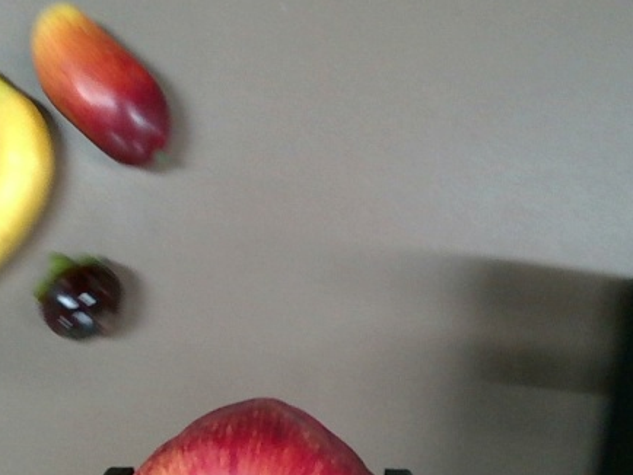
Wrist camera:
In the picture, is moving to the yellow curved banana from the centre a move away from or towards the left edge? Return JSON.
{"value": "towards"}
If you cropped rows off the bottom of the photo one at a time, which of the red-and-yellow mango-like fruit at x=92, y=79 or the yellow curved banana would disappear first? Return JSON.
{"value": "the yellow curved banana"}
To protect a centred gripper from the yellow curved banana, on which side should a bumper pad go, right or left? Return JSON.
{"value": "left"}
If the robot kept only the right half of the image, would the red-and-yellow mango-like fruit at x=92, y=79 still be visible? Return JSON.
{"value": "no"}
